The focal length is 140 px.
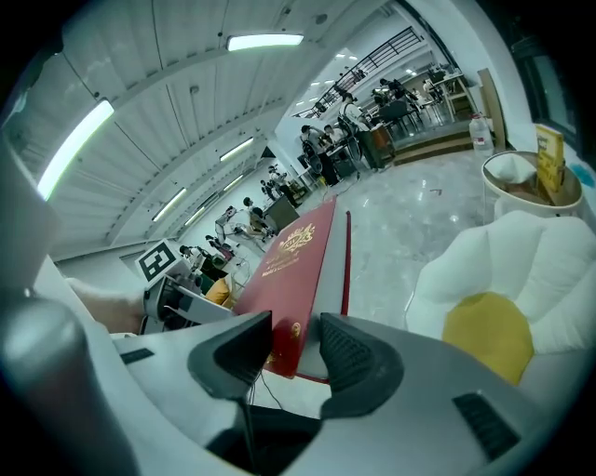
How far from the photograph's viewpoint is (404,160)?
1926 millimetres

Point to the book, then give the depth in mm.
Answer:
[295, 261], 139 mm

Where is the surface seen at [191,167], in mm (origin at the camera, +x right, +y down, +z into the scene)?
(-2838, -2016, 2885)

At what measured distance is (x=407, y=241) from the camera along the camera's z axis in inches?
40.11

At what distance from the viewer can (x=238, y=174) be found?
4778 mm

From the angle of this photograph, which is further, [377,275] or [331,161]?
[331,161]

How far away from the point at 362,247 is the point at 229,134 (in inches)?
161.54

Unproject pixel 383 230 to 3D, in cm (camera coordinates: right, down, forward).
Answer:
(86.7, -14.4, 131.5)

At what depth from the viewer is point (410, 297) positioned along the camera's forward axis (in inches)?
28.18

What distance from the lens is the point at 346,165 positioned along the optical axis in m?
3.167

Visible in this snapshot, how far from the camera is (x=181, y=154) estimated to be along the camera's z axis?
216.2 centimetres

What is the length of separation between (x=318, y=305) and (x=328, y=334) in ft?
0.079

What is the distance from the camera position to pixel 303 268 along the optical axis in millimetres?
129

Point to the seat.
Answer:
(521, 261)

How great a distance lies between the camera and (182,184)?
314.4 centimetres

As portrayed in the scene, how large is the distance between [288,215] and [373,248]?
6.000 feet

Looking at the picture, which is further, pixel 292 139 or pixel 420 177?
pixel 292 139

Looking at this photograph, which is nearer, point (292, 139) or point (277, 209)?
point (277, 209)

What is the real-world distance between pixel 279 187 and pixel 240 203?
1.594m
